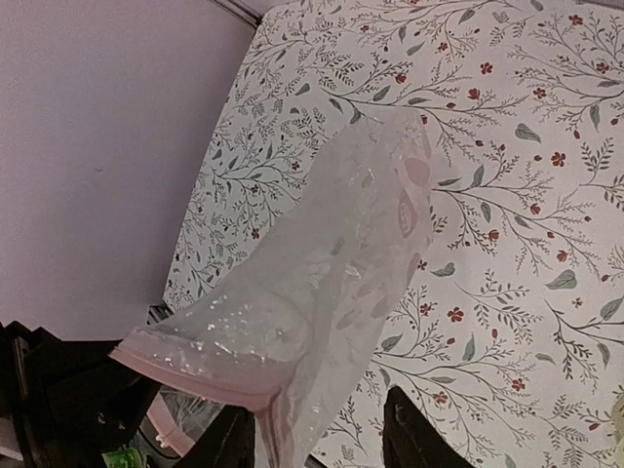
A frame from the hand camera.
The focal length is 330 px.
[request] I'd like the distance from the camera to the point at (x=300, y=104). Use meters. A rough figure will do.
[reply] 0.51
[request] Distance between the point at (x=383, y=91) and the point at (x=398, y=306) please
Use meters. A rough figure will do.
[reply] 0.28
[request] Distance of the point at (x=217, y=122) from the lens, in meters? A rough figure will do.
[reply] 0.65
